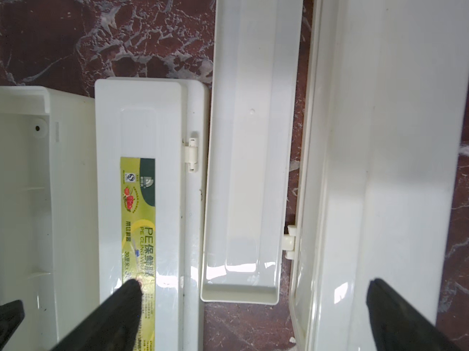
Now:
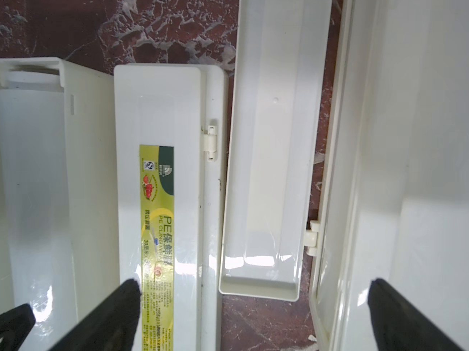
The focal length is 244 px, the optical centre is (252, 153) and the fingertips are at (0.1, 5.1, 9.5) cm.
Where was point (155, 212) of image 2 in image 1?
[136, 224]
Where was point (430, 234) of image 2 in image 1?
[390, 234]
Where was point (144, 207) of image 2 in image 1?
[125, 219]
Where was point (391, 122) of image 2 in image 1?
[352, 132]
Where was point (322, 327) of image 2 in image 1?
[300, 327]
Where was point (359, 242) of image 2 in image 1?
[327, 243]
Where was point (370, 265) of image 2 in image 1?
[337, 264]
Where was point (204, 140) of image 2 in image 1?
[185, 151]
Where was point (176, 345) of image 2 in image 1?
out of view
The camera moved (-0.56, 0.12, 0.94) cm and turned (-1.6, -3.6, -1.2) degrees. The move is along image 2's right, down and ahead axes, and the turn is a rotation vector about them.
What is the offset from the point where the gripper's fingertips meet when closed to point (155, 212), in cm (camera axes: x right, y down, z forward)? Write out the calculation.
In image 1: (136, 224)
Lens distortion: small
Corrected for the turn = (136, 224) rotated by (1.6, 3.6, 1.2) degrees = (154, 213)
Shift in x = 154 − 155 = -1 px, too small to triangulate
Depth ≈ 21.1 cm
Right of the camera ≈ -8.4 cm
Down from the camera ≈ 4.8 cm
Offset = (right, down, depth) − fingertips = (-8.4, 4.8, 21.1) − (0.1, 5.1, 9.5) = (-8.5, -0.3, 11.6) cm
Is that point where the fingertips would close? no
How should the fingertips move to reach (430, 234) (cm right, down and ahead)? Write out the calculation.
In image 1: (390, 234)
Lens distortion: small
Corrected for the turn = (390, 234) rotated by (1.6, 3.6, 1.2) degrees = (408, 233)
Shift in x = 408 − 430 = -22 px
Pixels from centre = 408 − 252 = 156 px
Depth = (focal length × move right − pixels from centre × move ahead) / shift = (244 × (-0.56) − 156 × 0.94) / (-22) = (-136.64 − 146.64) / (-22) = -283.28 / (-22) = 12.9 cm
Right of the camera ≈ 9.5 cm
Down from the camera ≈ 4.0 cm
Offset = (right, down, depth) − fingertips = (9.5, 4.0, 12.9) − (0.1, 5.1, 9.5) = (9.4, -1.1, 3.4) cm
Is that point where the fingertips would close? no
